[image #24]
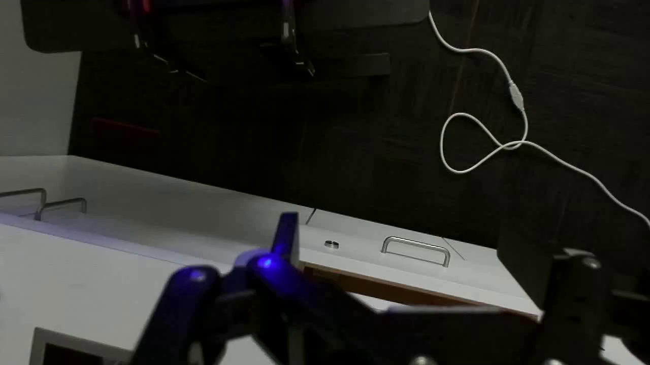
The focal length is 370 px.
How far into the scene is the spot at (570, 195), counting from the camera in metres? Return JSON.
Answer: {"value_m": 1.31}
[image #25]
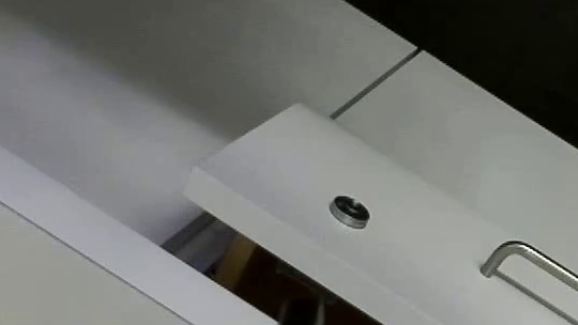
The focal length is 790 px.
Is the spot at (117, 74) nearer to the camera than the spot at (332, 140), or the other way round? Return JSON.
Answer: {"value": "spot at (332, 140)"}
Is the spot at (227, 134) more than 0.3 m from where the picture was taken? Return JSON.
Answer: {"value": true}
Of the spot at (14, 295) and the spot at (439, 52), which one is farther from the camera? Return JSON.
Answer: {"value": "spot at (439, 52)"}
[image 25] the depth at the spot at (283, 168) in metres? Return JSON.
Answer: {"value_m": 0.46}
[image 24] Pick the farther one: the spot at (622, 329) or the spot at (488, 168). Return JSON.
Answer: {"value": "spot at (488, 168)"}
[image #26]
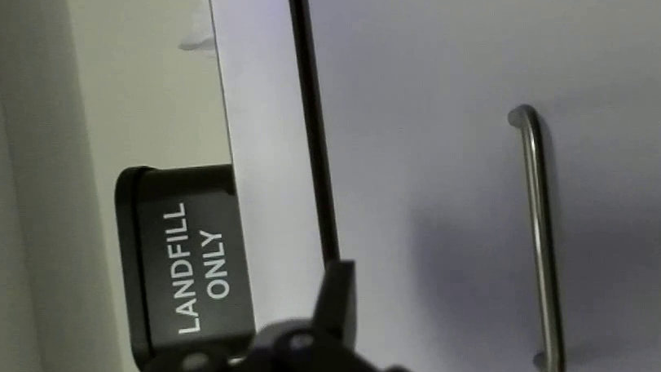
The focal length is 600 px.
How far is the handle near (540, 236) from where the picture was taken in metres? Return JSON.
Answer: {"value_m": 0.23}
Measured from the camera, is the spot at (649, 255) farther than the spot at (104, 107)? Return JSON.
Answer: {"value": false}
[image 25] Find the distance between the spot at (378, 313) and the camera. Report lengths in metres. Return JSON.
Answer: {"value_m": 0.40}
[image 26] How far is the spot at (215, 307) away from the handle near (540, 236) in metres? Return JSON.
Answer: {"value_m": 0.35}
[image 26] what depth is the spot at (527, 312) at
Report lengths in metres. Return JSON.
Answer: {"value_m": 0.24}
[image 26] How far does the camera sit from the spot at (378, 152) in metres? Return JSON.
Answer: {"value_m": 0.25}
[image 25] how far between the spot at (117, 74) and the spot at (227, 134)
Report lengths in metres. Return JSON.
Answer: {"value_m": 0.09}
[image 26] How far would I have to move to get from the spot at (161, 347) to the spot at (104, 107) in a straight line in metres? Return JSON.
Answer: {"value_m": 0.54}
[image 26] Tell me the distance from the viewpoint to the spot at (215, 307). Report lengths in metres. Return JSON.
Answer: {"value_m": 0.52}
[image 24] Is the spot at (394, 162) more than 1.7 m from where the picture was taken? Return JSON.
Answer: {"value": false}
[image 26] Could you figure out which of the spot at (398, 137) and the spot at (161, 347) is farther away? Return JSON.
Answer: {"value": "spot at (161, 347)"}
